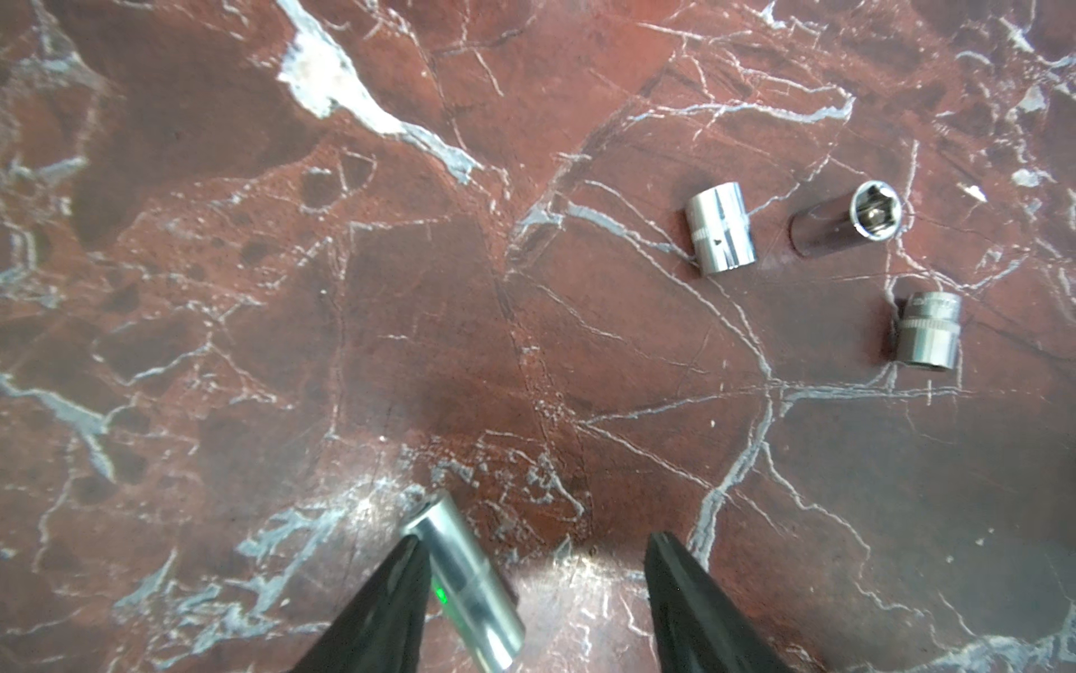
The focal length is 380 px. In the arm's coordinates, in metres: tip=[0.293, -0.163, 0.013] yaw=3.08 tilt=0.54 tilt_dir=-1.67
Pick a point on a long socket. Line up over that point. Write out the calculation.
Long socket: pixel (465, 583)
Going straight down, the gripper lands at: (535, 538)
Error right in the image ~ -0.016 m
Error up in the image ~ -0.004 m
Image right, in the arm's axes = (cos(yaw), sin(yaw)) = (cos(3.08), sin(3.08)) = (-0.998, 0.062)
Image up, in the arm's axes = (-sin(yaw), cos(yaw)) = (-0.062, -0.998)
Move = error right * image right + error up * image up = -0.016 * (-0.998, 0.062) + (-0.004) * (-0.062, -0.998) = (0.016, 0.003) m
Goal = tip + move = (0.293, -0.163) + (0.016, 0.003) = (0.309, -0.160) m
Distance to move = sqrt(0.016**2 + 0.003**2) = 0.016 m
Lined up to begin with (within 0.02 m)? 0.016 < 0.02, so yes
